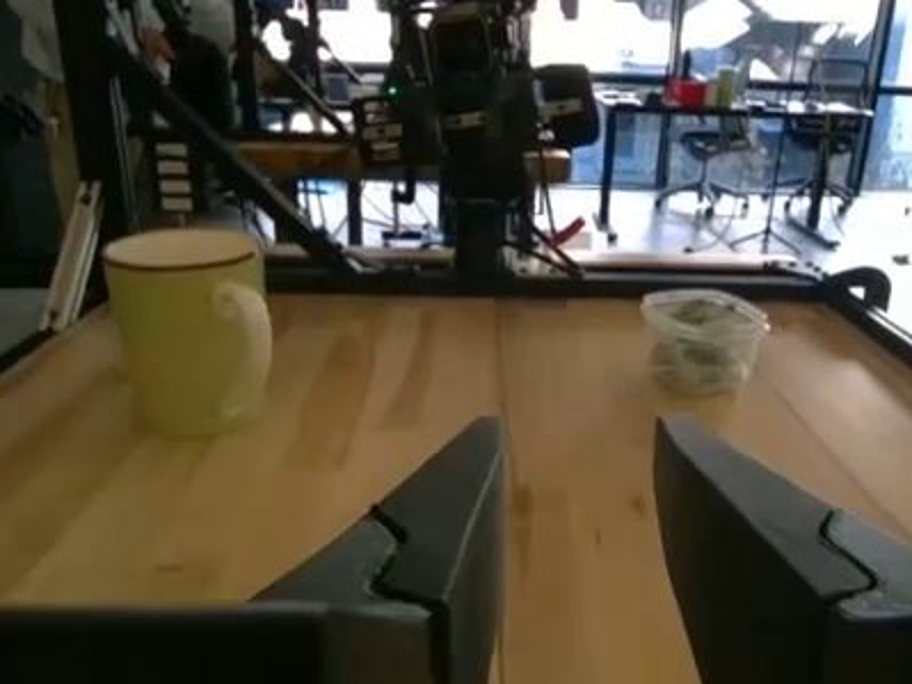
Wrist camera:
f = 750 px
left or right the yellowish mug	left
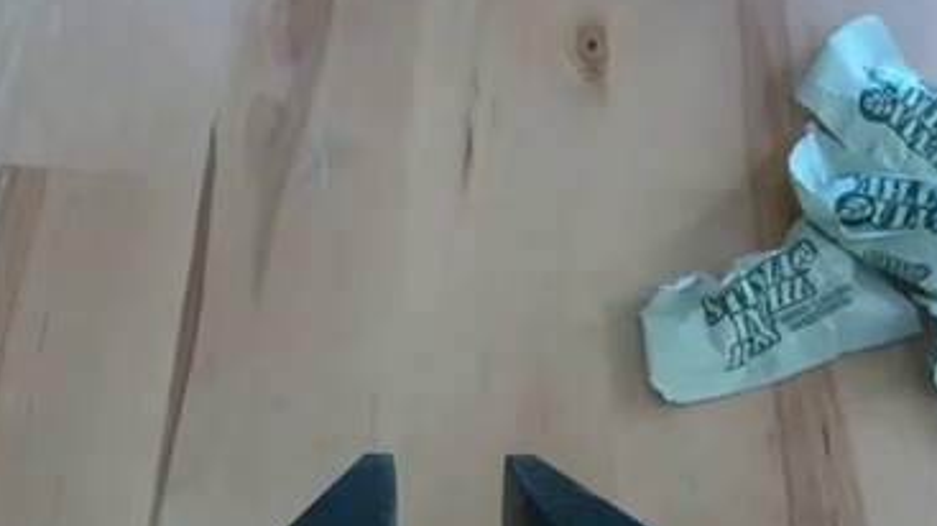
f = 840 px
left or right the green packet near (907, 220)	right
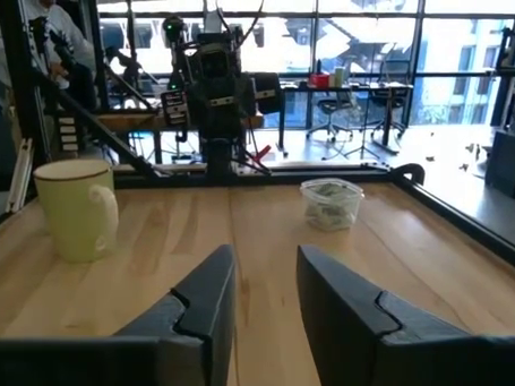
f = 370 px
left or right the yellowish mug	left
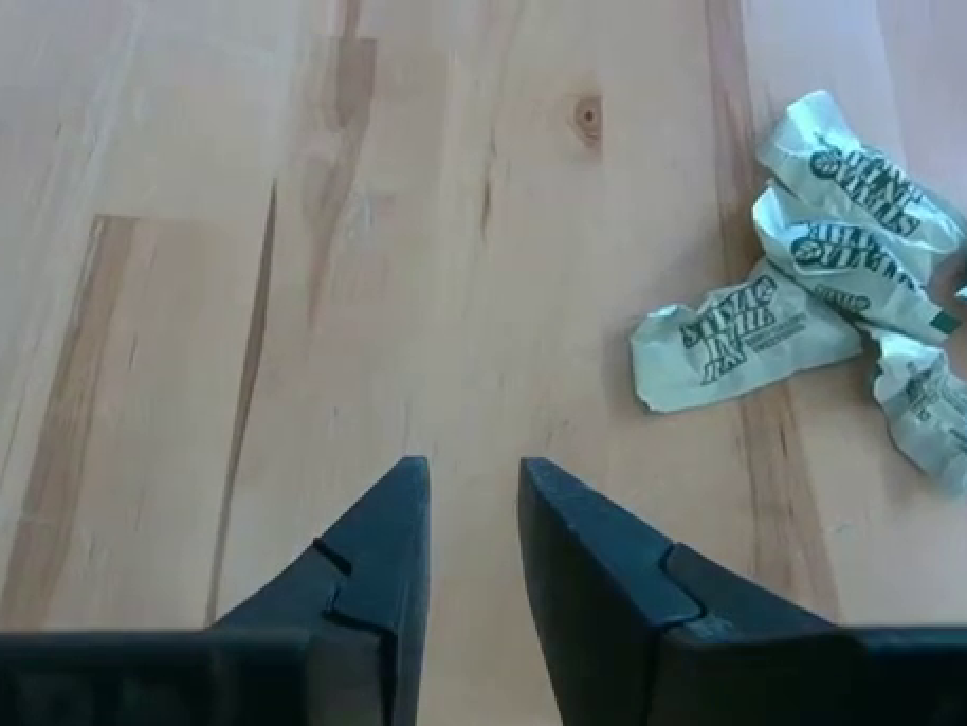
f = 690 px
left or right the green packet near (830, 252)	right
